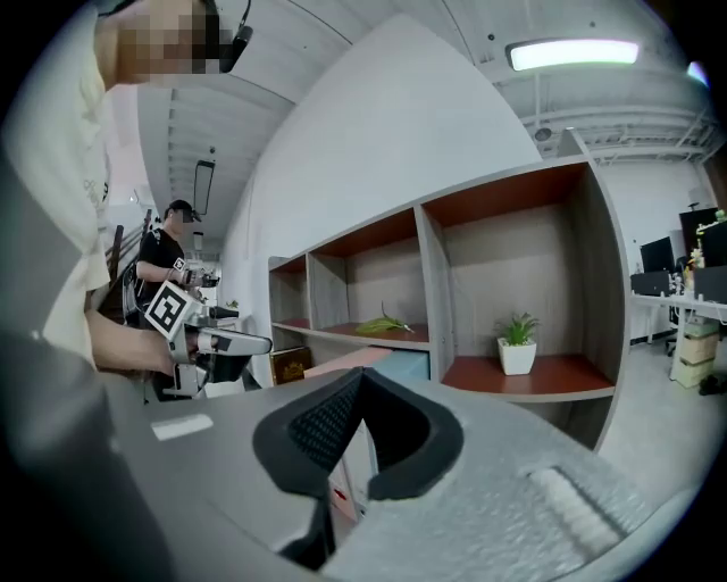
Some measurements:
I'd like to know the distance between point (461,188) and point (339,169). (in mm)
Roughly 538 mm
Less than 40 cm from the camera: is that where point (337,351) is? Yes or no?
No
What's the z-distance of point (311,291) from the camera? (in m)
Roughly 0.431 m
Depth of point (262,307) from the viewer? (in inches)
Roughly 43.9 in
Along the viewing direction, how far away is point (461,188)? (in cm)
Roughly 19.4 cm
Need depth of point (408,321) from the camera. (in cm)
Roughly 39.3 cm
